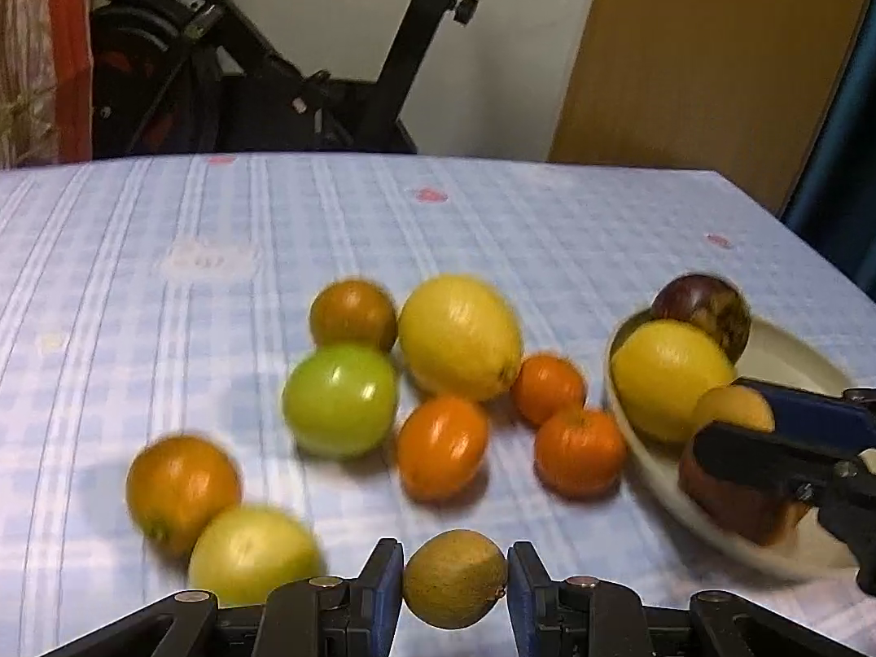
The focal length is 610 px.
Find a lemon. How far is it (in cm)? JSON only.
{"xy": [460, 335], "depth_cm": 24.8}
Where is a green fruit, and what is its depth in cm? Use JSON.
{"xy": [342, 394], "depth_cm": 22.0}
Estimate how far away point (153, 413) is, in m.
0.24
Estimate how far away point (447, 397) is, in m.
0.24
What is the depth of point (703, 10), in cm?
51.6
